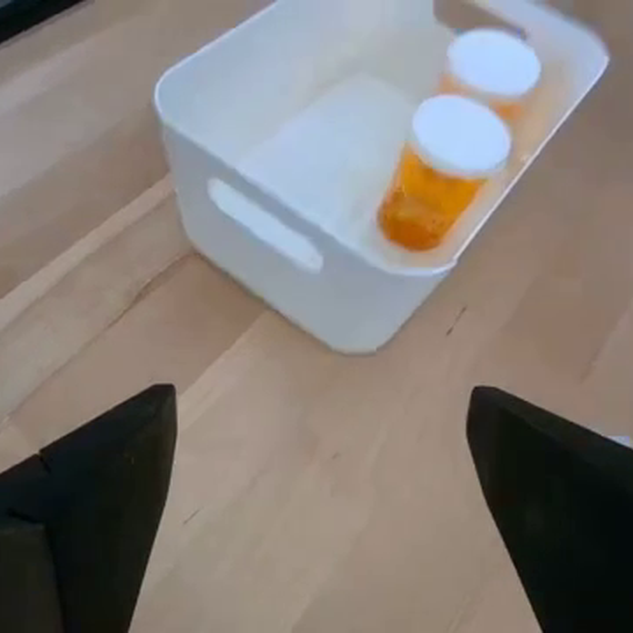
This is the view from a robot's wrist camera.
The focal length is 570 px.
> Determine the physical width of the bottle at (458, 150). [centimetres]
3.7 cm.
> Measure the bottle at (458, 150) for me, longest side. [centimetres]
7.4 cm.
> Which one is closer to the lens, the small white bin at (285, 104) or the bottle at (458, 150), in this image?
The bottle.
